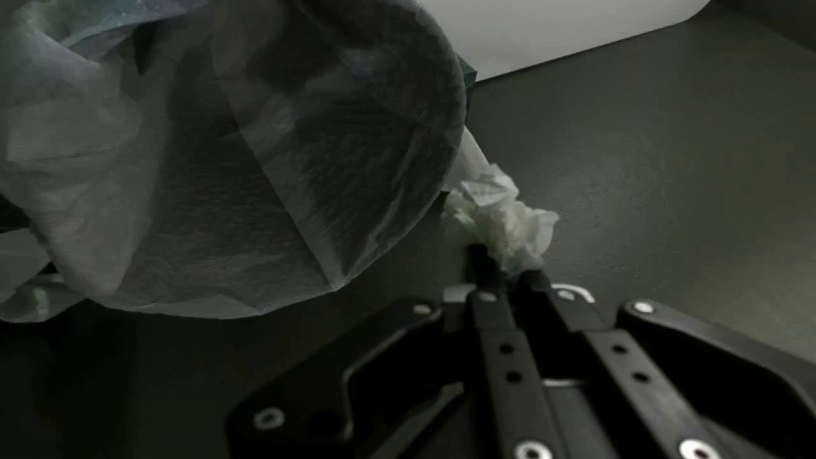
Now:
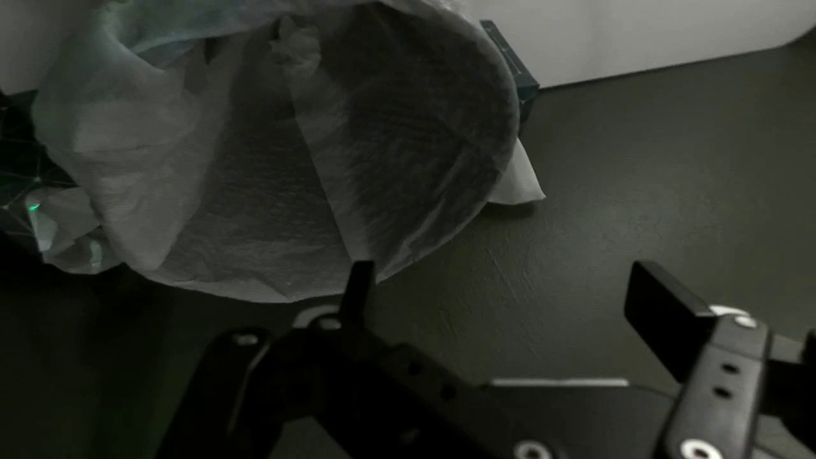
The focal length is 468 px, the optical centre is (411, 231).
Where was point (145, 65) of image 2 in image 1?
[77, 59]
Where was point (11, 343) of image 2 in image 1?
out of view
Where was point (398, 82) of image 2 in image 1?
[339, 81]
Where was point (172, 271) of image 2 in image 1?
[131, 294]
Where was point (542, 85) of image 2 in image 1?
[478, 75]
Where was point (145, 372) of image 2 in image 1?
[113, 416]
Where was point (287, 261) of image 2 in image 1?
[252, 273]
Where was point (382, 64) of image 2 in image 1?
[321, 65]
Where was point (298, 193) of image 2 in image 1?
[253, 205]
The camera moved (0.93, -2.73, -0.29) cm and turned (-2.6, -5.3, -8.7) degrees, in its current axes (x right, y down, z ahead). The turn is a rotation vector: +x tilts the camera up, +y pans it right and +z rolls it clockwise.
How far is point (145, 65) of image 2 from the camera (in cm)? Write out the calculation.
Match in image 1: (77, 59)
Lens distortion: small
With the camera's turn undone = (77, 59) rotated by (2.6, 5.3, 8.7) degrees = (162, 1)
Disparity in y = 1 - 65 = -64 px
Pixels from centre = 1 - 231 = -230 px
Depth = (focal length · move down - pixels from centre · move ahead) / disparity = (468 · (-2.73) - (-230) · (-0.29)) / (-64) = (-1277.64 - 66.7) / (-64) = -1344.34 / (-64) = 21.0 cm
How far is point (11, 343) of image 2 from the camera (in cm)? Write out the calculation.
Match in image 1: out of view, so can't triangulate
Depth by eye ≈ 43.1 cm
